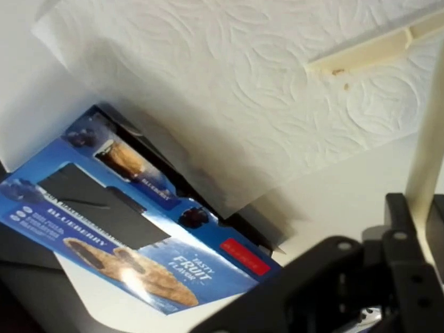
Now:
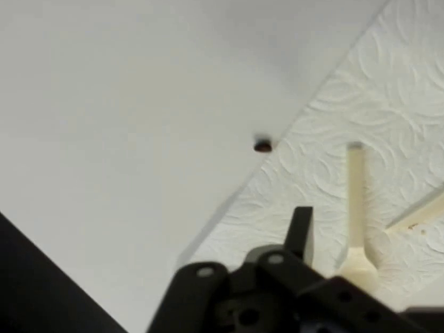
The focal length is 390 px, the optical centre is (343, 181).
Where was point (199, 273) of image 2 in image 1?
on the gripper
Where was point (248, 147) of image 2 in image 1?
out of view
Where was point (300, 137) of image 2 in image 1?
out of view
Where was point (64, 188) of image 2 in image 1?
out of view
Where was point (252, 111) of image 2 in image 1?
out of view
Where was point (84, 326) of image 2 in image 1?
out of view
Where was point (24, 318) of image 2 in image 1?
out of view
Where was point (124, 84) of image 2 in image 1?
out of view
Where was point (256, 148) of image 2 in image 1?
out of view
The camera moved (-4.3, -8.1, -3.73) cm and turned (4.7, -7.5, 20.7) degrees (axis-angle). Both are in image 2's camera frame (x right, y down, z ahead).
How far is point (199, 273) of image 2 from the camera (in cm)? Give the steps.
Same point in image 1: it moves with the camera, so can't triangulate
Depth by eye ≈ 10.5 cm
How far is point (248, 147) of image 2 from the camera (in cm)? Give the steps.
Same point in image 1: out of view, so can't triangulate
Depth by eye ≈ 23.4 cm
